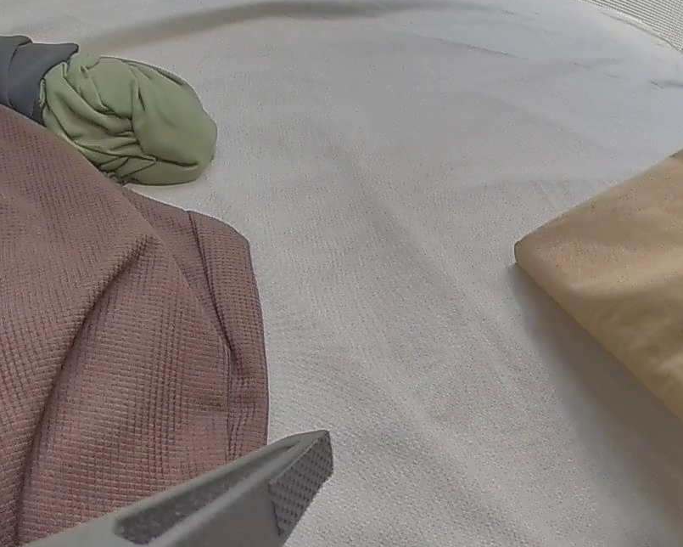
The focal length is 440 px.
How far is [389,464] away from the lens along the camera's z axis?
19.8 cm

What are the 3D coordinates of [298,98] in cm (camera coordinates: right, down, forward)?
(-4.3, -14.6, 37.4)

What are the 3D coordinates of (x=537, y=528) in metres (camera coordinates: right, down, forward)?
(0.078, 0.120, 0.175)

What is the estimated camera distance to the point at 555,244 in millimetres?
249

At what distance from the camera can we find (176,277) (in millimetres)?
223

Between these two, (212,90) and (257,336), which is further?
(212,90)

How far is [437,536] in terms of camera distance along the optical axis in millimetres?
176

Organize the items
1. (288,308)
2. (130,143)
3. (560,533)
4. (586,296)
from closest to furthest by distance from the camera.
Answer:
(560,533) → (586,296) → (288,308) → (130,143)

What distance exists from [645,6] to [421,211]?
5.305ft

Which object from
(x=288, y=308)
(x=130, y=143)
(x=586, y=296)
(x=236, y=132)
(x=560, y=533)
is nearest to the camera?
(x=560, y=533)

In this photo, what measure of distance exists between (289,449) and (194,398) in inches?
4.52

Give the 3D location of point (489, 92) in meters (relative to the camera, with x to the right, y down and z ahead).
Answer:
(0.155, -0.203, 0.445)

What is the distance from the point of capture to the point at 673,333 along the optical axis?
0.538ft

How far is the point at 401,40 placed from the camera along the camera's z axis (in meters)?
0.49

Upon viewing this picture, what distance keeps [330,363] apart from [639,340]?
15.4 cm

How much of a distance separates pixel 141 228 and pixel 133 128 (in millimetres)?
88

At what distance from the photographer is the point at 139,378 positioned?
18.9 centimetres

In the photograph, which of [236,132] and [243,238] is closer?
[243,238]

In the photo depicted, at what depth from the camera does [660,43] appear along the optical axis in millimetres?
964

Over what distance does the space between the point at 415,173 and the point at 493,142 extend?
10.3 centimetres

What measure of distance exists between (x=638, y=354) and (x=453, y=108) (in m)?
0.31

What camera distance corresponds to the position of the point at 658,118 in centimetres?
51.3

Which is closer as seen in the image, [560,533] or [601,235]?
[560,533]
